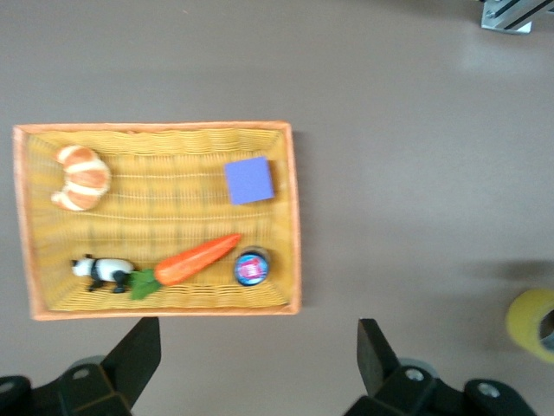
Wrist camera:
Aligning the TCP with the basket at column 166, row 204 requires a shift to the left.
Only counting the approach direction, the basket is forward of the fingertip plane by 383 mm.
The vertical component of the basket's offset from the gripper axis, in the wrist image, is 41 mm up.
The arm's lateral step to align the jaws with the croissant is 273 mm to the left.
